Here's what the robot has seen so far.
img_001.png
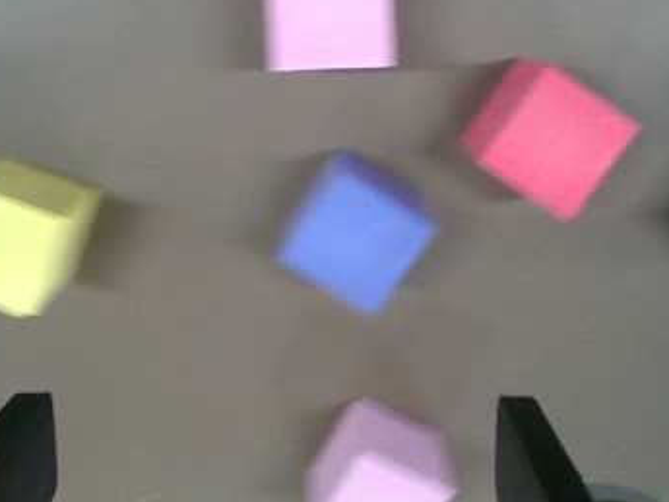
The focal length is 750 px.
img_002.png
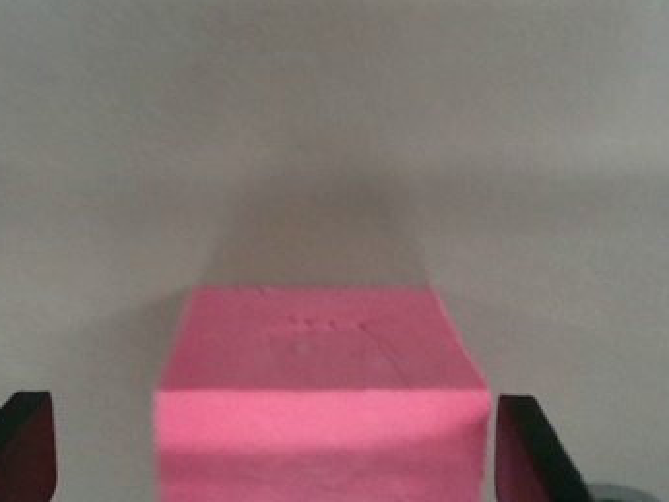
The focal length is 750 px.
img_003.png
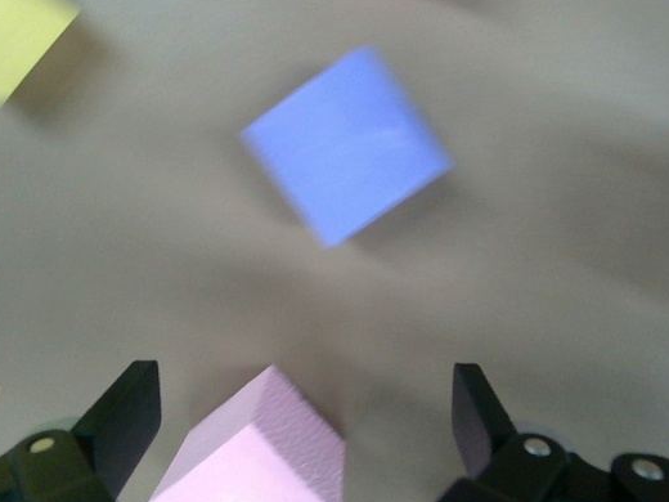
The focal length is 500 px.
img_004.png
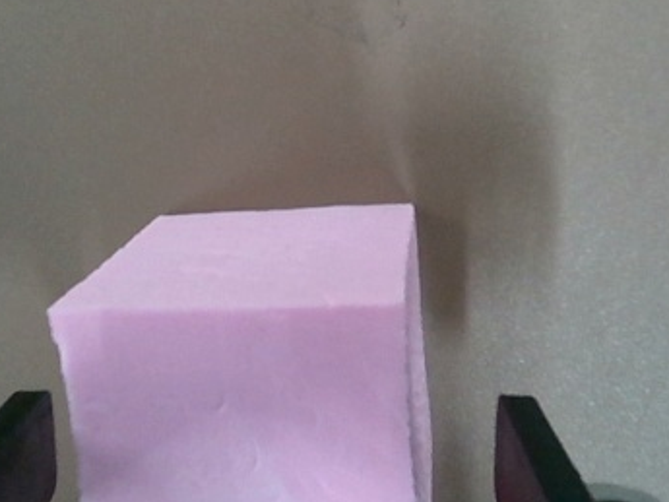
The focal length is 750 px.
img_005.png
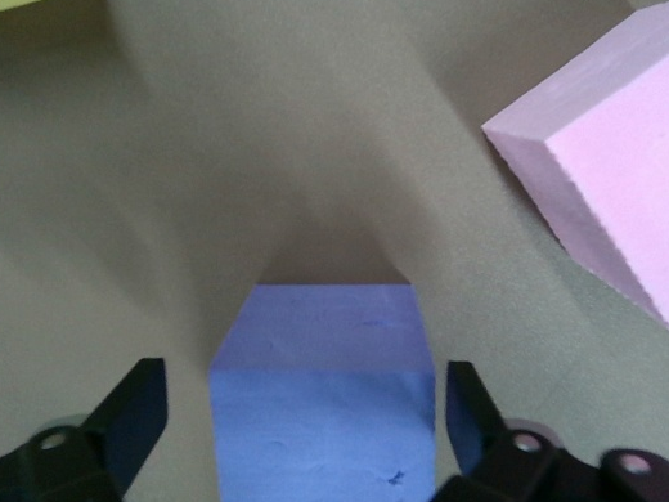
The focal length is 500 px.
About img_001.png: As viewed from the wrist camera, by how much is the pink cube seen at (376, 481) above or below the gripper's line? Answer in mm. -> down: 147 mm
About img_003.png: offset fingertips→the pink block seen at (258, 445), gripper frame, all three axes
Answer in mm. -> left: 23 mm, then down: 45 mm, then forward: 43 mm
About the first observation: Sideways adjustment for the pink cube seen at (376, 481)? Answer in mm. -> right: 41 mm
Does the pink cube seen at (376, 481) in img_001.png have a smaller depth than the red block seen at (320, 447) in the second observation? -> no
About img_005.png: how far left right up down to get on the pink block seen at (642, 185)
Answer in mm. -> right: 81 mm, then up: 70 mm
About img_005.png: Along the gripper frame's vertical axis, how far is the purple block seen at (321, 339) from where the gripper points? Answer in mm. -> up: 24 mm
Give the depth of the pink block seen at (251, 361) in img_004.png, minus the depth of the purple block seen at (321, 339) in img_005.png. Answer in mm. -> -25 mm
